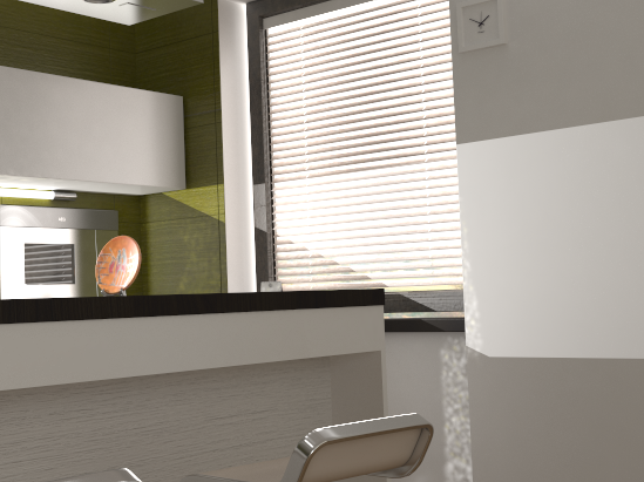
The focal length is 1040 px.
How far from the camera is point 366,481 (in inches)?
131

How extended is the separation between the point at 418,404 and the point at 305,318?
3.69 feet

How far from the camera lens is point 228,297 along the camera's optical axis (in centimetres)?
276

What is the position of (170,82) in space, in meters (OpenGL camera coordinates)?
(-0.71, 0.75, -4.85)

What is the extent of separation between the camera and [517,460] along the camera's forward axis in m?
3.61

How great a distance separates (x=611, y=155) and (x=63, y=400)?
1920mm

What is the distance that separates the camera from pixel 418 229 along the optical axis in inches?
167

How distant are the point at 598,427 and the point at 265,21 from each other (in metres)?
2.35

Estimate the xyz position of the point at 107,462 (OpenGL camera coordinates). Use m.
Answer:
(-0.56, -0.57, -2.67)

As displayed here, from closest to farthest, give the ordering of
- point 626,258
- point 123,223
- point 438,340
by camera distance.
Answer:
point 626,258
point 438,340
point 123,223

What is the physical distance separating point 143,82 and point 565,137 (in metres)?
2.24

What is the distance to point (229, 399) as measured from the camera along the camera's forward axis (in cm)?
304

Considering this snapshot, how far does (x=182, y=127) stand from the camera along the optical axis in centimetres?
476

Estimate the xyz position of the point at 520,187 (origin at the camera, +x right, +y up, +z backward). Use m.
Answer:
(0.68, 0.19, -3.63)

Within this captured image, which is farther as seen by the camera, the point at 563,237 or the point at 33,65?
the point at 33,65

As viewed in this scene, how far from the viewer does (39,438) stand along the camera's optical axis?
2.50 m

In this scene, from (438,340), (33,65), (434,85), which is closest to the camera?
(438,340)

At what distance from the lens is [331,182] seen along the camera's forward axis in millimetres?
4501

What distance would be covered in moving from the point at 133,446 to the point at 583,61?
1.93 meters

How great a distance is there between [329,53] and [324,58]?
29.4 feet

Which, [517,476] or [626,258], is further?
[517,476]

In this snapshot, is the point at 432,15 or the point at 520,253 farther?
the point at 432,15

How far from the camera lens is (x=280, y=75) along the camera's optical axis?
13214mm
